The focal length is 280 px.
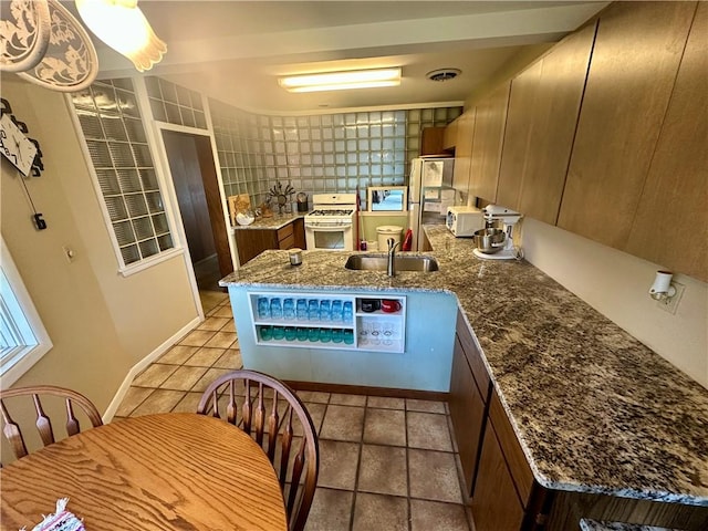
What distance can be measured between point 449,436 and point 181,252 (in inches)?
110

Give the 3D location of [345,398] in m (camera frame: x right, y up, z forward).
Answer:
(-0.06, -0.95, 1.98)

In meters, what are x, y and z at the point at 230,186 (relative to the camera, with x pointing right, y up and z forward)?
(-1.65, 1.06, 3.70)

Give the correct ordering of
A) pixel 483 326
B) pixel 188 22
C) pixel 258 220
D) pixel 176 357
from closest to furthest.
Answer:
pixel 483 326
pixel 188 22
pixel 176 357
pixel 258 220

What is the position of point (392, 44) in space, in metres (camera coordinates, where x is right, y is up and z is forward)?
(0.22, 1.25, 1.58)

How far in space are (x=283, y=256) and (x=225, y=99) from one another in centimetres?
261

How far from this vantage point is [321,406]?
1917mm

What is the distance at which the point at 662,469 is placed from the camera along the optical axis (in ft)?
2.06

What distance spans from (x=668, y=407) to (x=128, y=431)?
67.1 inches

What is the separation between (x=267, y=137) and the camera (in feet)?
14.9

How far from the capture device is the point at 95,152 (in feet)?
6.55

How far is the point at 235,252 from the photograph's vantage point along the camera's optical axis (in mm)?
3797

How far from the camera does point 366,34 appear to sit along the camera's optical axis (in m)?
1.57

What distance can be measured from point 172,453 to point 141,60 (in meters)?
1.34

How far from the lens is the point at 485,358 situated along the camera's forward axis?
40.8 inches

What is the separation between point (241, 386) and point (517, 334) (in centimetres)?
192

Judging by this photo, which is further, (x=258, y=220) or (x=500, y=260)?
(x=258, y=220)

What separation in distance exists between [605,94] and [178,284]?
128 inches

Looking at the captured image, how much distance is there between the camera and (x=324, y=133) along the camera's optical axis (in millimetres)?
4484

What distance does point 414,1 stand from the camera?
136 centimetres

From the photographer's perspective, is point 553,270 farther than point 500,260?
No

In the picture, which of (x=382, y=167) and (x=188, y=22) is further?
(x=382, y=167)

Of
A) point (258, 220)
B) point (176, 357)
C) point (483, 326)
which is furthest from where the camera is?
point (258, 220)
